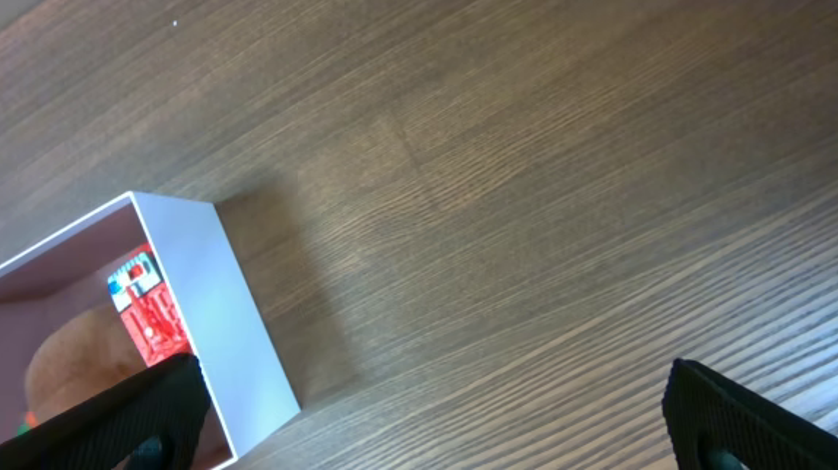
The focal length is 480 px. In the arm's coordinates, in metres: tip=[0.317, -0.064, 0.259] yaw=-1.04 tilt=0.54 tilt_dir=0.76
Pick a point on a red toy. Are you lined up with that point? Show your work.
Red toy: at (143, 302)
Where the gripper would land: (484, 286)
Gap right in the image ≈ -0.237 m
Gap up in the image ≈ -0.011 m
Image right, in the arm's axes = (cos(yaw), sin(yaw)) = (cos(-1.04), sin(-1.04)) = (0.506, -0.862)
Image up, in the arm's axes = (-sin(yaw), cos(yaw)) = (0.862, 0.506)
Move = gap right × image right + gap up × image up = -0.237 × (0.506, -0.862) + (-0.011) × (0.862, 0.506) = (-0.129, 0.199) m
Target = tip + move = (0.317, -0.064) + (-0.129, 0.199) = (0.188, 0.135) m
Length of the move = √((-0.129)² + 0.199²) = 0.237 m
Lined up (within 0.02 m)? 0.237 ≥ 0.02, so no
